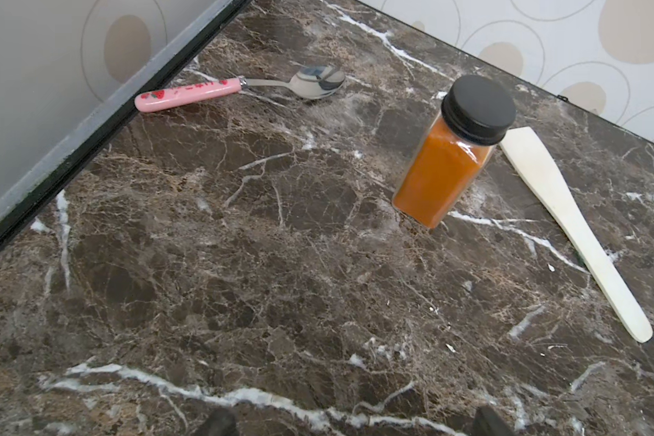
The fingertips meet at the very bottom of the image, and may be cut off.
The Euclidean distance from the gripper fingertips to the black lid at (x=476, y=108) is 17.7 cm.
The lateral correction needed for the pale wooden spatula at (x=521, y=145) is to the right.
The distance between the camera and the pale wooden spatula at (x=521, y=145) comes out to 35.7 cm.
